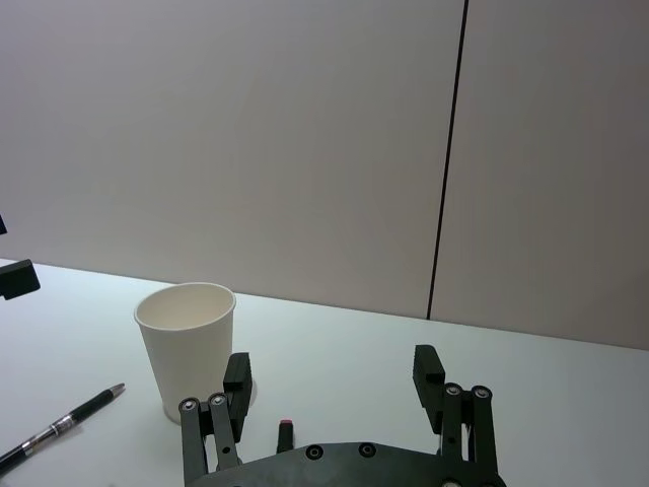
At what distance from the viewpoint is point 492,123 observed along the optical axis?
451 mm

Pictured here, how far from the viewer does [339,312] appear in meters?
0.577

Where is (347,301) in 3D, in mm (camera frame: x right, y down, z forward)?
(37, 84, 583)

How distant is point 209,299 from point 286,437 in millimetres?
149

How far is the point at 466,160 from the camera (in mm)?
472

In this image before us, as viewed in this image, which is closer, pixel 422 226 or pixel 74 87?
pixel 422 226

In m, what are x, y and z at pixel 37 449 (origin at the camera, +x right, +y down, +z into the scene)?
(-0.247, 0.179, 0.343)

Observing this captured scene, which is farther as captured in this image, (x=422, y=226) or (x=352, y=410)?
(x=422, y=226)

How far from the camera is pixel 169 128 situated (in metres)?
0.562

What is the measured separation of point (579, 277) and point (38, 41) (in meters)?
0.780

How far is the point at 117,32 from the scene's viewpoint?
52.4cm

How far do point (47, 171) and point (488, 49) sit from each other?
656 millimetres

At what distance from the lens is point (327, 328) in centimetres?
53.8

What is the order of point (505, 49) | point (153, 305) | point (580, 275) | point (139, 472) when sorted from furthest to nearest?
point (580, 275), point (505, 49), point (153, 305), point (139, 472)

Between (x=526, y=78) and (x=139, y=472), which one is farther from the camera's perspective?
(x=526, y=78)

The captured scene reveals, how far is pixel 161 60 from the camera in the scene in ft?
1.736

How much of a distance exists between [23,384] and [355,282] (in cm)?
40.6

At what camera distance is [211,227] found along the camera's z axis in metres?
0.601

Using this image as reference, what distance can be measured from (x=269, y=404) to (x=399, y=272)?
246 mm

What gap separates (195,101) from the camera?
21.18 inches

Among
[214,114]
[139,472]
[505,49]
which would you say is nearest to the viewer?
[139,472]

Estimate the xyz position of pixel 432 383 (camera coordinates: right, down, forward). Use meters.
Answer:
(0.041, 0.051, 0.146)

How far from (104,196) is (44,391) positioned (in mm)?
315
